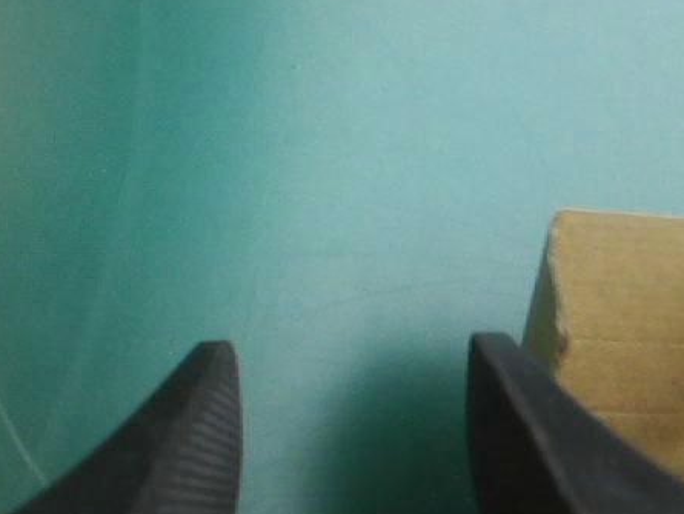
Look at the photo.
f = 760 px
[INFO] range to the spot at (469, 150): 40.5cm
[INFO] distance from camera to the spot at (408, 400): 35.7cm
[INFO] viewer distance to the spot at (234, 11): 40.4cm
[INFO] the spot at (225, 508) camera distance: 11.1cm
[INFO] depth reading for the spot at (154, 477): 8.1cm
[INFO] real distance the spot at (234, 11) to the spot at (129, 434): 35.1cm
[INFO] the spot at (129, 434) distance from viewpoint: 9.1cm
